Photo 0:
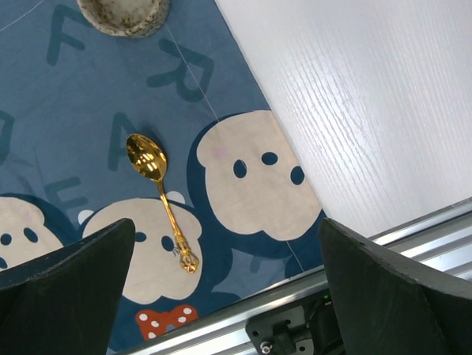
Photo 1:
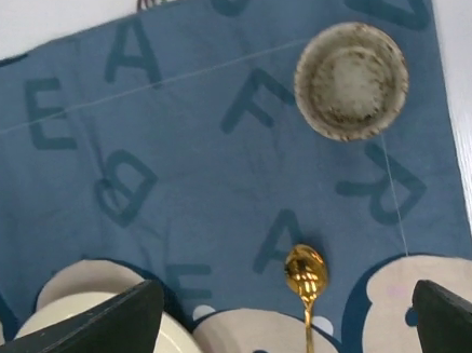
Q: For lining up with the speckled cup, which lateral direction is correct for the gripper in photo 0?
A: Left
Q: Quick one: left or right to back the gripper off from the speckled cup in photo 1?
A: Left
